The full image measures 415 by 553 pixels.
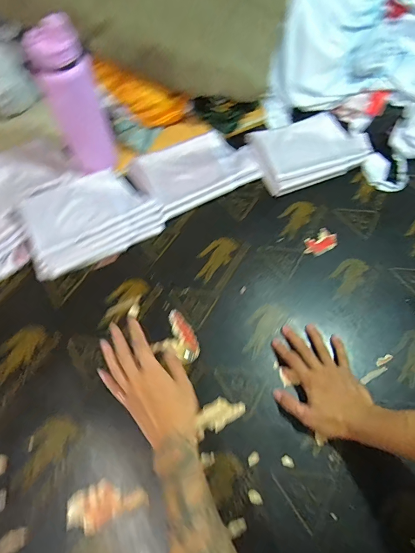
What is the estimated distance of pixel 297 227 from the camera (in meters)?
0.741

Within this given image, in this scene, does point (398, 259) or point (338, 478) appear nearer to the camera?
point (338, 478)

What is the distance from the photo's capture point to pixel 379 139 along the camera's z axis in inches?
32.19

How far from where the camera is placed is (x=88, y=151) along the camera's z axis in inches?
27.81

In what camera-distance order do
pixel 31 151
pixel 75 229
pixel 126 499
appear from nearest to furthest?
pixel 126 499 < pixel 75 229 < pixel 31 151

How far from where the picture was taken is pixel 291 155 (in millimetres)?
792

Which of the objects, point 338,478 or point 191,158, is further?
point 191,158

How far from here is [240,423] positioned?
54.9cm

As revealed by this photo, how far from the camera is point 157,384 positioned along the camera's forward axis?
46.5cm

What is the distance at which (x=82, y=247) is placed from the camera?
66.0 centimetres

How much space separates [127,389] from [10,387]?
0.238 m

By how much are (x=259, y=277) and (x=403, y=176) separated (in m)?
0.426

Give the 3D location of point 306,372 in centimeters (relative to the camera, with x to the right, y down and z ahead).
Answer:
(15.9, 15.4, 56.1)

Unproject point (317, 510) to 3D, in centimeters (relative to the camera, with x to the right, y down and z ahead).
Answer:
(15.5, 33.0, 49.5)

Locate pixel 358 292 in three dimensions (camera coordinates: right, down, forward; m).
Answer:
(0.286, 0.030, 0.662)

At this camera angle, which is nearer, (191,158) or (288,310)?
(288,310)

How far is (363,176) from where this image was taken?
79.6cm

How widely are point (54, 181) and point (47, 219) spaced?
0.113 m

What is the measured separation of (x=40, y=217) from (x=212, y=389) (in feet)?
1.542

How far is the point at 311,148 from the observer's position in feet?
2.661

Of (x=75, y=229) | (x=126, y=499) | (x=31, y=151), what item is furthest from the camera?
(x=31, y=151)

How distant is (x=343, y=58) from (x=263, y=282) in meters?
0.547

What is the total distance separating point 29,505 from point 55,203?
527 millimetres
